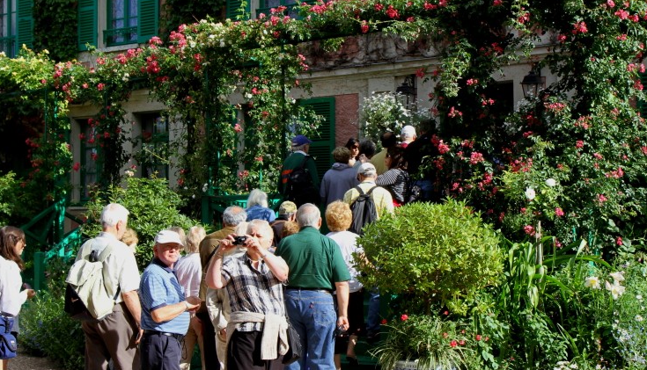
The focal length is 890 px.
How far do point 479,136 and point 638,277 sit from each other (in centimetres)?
212

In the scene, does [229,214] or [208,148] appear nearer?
[229,214]

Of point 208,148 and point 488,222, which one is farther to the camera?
point 208,148

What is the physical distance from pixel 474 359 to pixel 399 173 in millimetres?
2631

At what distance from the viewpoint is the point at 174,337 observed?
5995 mm

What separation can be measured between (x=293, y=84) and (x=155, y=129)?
563 cm

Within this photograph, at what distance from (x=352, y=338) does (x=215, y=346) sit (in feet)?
4.14

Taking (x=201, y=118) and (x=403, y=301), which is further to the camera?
(x=201, y=118)

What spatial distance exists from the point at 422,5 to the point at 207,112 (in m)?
3.15

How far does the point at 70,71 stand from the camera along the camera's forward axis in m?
12.3

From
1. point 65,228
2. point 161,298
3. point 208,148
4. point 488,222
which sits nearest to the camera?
point 161,298

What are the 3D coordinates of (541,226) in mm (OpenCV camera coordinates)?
(2040, 386, 8335)

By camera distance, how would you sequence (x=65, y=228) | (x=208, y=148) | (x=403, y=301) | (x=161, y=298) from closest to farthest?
1. (x=161, y=298)
2. (x=403, y=301)
3. (x=208, y=148)
4. (x=65, y=228)

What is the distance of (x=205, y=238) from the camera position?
682 cm

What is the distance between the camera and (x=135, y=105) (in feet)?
53.0

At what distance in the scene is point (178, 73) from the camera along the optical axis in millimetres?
11065

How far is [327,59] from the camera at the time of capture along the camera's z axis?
14.1 m

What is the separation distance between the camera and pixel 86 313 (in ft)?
20.5

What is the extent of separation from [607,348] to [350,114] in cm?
758

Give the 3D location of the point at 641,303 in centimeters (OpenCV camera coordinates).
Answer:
(249, 93, 699)

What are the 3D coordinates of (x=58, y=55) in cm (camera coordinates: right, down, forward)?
(-504, -246, 1702)

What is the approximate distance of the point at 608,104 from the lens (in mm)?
8511

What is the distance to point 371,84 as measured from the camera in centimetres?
1363
